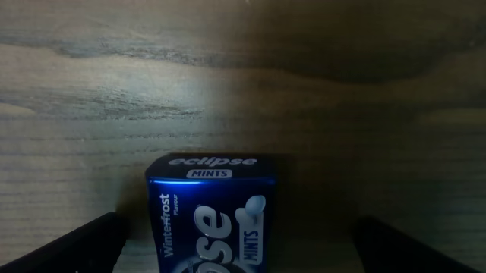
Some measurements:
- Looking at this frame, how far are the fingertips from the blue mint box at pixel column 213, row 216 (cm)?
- 2.7 centimeters away.
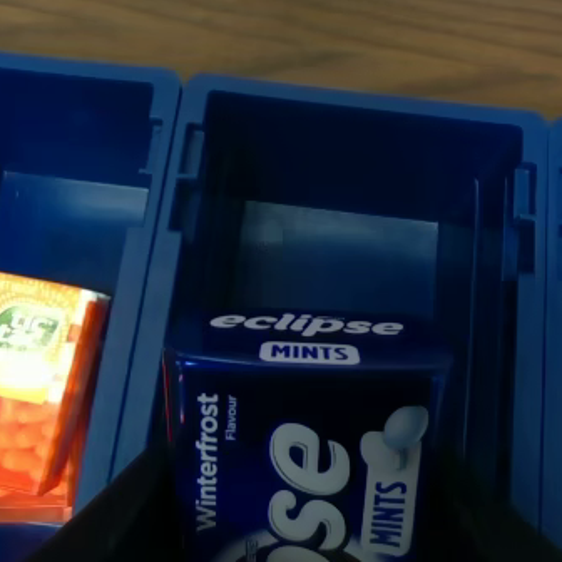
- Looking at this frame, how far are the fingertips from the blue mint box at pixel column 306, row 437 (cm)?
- 3.3 centimeters away.
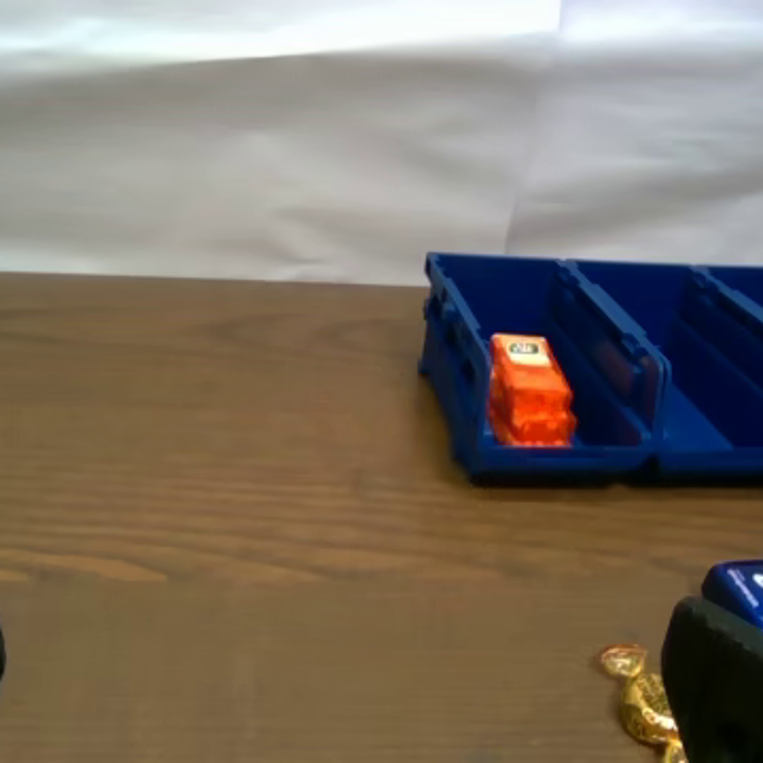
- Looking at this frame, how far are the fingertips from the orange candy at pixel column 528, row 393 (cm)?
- 33.4 centimeters away.
